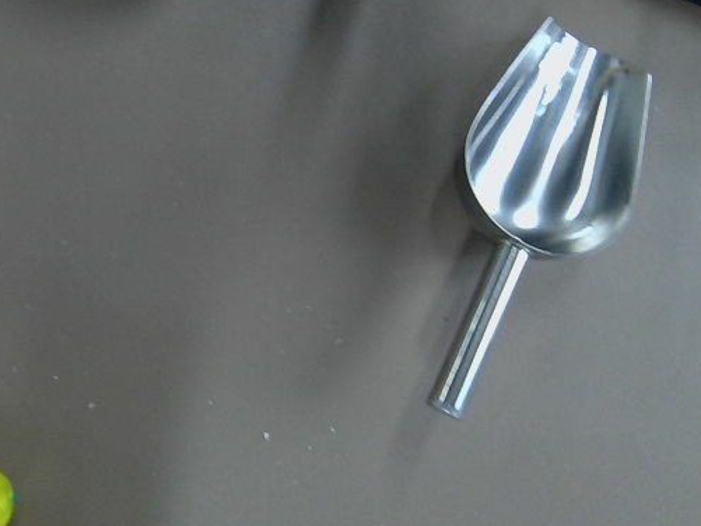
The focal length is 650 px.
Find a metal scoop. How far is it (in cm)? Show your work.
Location: (554, 141)
Endpoints: (473, 213), (613, 236)
Apparent span = √((613 − 473)² + (236 − 213)²) = 142 px
Actual span ≈ 7.6 cm
Depth = focal length × actual span ÷ apparent span = 650 × 7.6 ÷ 142 = 34.8 cm
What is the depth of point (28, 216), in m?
0.356
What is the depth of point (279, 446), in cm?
36.0
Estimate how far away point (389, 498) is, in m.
0.363
